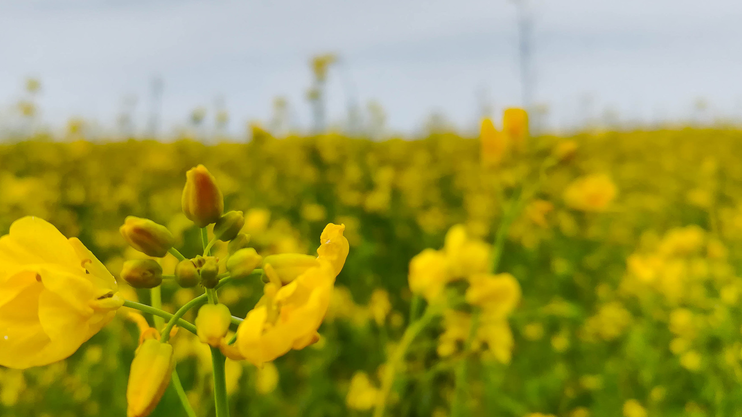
Any idea how far the yellow petal at column 26, row 256 is from the flower bud at column 149, row 376? Answer: 21 millimeters
How far would I have to move to get from the green flower bud at column 202, row 197 to the cluster of buds at column 187, row 277 in a straight line? Answer: 11 millimeters
